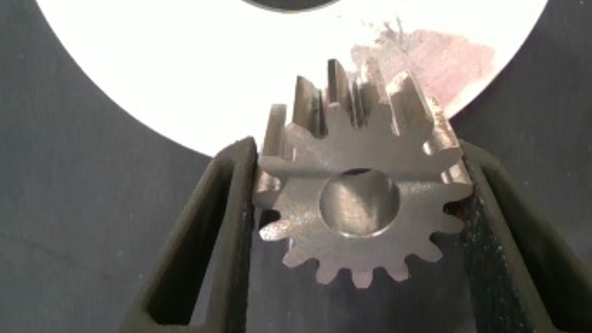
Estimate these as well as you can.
The depth at the white disc at pixel (113, 21) is 15.0 cm.
Between the surface at (89, 113) and the smaller gear at pixel (361, 198), the one closer to the camera is the smaller gear at pixel (361, 198).
Relative to the camera, the surface at (40, 287) sits at a depth of 19.0 cm.
Relative to the camera, the surface at (565, 9) sits at a depth of 15.4 cm.
Looking through the camera, the surface at (379, 214) is about 11.2 cm away.
